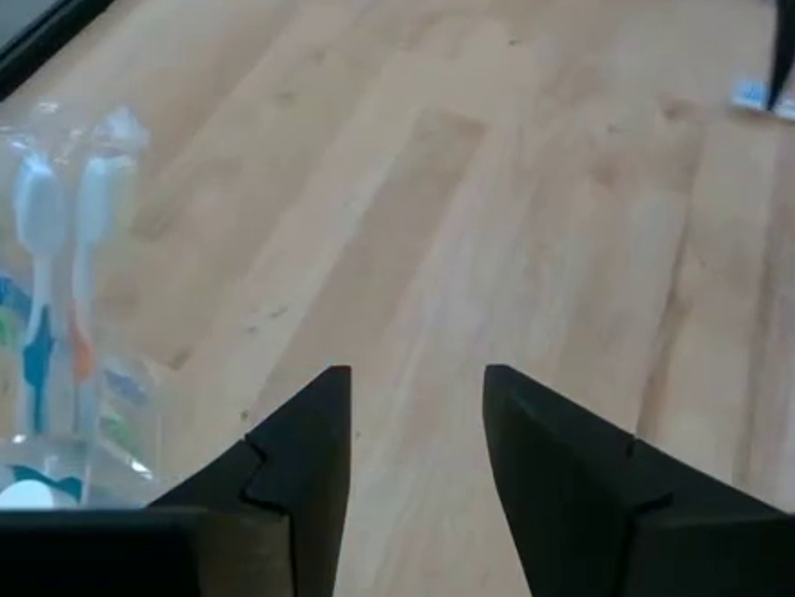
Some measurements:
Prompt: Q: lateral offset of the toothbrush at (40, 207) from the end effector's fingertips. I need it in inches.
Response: For the toothbrush at (40, 207): 4.4 inches left.

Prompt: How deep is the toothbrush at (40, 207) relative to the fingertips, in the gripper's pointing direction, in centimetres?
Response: Something like 8.4 centimetres.

